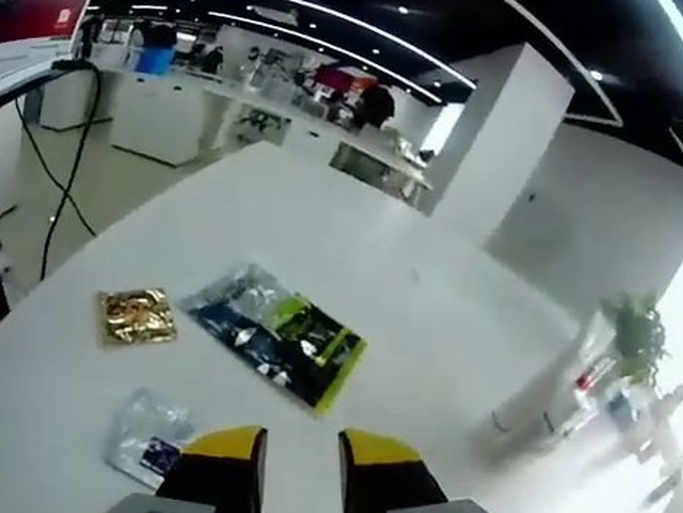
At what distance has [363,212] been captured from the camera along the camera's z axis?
73.4cm

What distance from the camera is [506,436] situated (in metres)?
0.26

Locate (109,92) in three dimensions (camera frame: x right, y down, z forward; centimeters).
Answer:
(-232.2, -182.9, 220.2)

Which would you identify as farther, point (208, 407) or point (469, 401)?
point (469, 401)

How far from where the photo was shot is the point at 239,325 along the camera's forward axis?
0.26 m

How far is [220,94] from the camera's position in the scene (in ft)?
7.04

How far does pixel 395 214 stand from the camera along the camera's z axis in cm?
86.0

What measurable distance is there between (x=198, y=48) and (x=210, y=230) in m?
4.63

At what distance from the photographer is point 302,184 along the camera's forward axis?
2.292ft

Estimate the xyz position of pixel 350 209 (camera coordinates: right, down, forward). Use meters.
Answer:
(0.021, -0.109, 0.705)

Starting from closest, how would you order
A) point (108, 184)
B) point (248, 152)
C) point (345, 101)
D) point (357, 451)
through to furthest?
point (357, 451) → point (248, 152) → point (108, 184) → point (345, 101)

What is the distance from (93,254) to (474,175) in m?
2.79

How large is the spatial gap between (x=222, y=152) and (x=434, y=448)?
11.578ft

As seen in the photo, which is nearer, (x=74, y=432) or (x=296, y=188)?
(x=74, y=432)

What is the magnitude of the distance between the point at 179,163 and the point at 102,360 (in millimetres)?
2742

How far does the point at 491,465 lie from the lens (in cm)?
24.9

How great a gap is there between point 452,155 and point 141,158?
9.427 feet

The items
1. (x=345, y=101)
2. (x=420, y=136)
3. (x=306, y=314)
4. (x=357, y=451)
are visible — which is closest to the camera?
(x=357, y=451)

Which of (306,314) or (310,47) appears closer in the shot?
(306,314)

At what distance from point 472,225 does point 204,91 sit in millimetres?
2631

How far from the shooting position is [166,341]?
20.8 cm

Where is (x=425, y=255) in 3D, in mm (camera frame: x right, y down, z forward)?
(194, -4, 690)

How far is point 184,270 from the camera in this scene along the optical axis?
28.5cm
